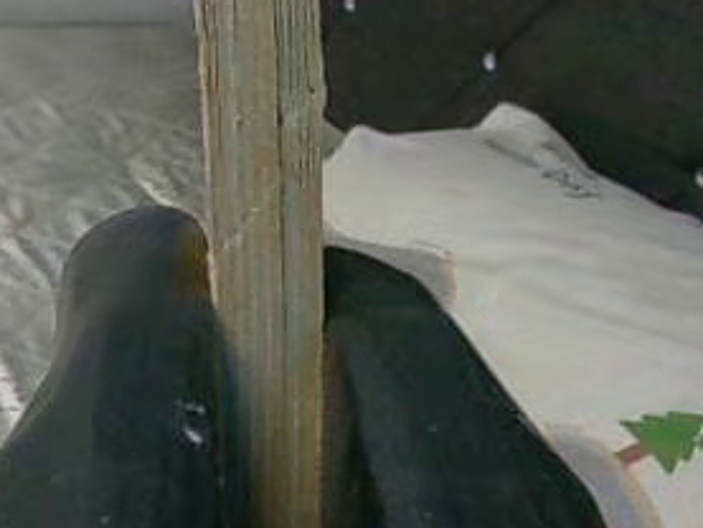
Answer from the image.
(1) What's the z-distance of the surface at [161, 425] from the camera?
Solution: approximately 0.065m
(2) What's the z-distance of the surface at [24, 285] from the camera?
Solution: approximately 0.879m
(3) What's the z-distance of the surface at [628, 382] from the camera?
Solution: approximately 0.706m
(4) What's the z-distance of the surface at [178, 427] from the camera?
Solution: approximately 0.065m
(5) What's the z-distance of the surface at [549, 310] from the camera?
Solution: approximately 0.755m
